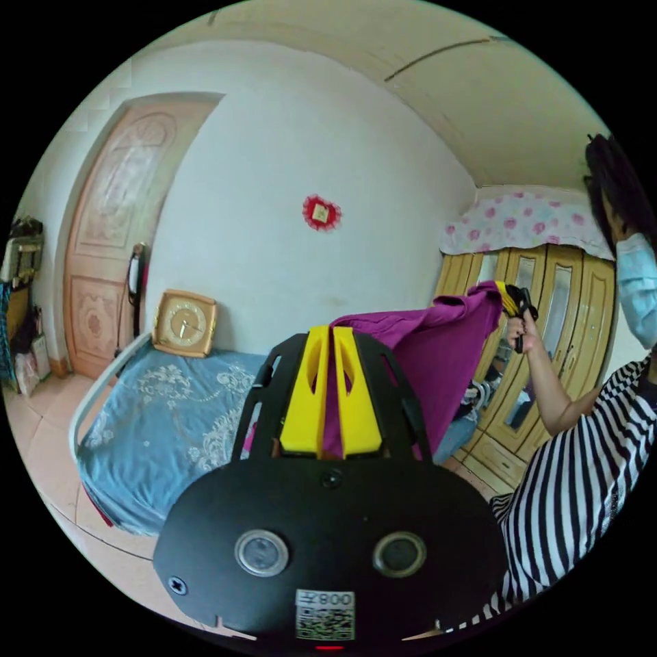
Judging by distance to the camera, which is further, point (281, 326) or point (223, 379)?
point (281, 326)

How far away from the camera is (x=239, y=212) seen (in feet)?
3.710

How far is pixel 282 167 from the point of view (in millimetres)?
1110

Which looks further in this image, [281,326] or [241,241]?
[281,326]

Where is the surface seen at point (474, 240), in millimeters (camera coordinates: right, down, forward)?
(1747, -1155, 1787)

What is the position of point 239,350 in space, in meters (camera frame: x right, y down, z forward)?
(-0.791, 0.133, 1.540)

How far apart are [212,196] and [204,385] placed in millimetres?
1297

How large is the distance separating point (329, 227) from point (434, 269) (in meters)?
1.601

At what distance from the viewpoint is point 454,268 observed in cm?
211.8

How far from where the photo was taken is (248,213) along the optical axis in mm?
1162

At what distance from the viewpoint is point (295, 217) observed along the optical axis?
1.330 m

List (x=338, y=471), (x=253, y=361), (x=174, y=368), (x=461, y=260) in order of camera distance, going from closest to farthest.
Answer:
(x=338, y=471) < (x=174, y=368) < (x=253, y=361) < (x=461, y=260)

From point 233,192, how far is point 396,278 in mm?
1776

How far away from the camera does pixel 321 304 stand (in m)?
1.728

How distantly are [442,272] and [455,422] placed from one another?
1.911 m

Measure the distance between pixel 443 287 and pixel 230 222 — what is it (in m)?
2.507

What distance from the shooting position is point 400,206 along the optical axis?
167.4 cm

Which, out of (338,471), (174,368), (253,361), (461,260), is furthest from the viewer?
(461,260)

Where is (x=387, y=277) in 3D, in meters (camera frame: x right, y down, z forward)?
(0.601, -0.620, 1.958)

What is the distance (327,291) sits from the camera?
1.708m

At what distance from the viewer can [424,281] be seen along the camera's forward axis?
2257 millimetres

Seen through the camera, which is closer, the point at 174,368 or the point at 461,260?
the point at 174,368

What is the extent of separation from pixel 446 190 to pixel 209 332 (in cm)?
314.0
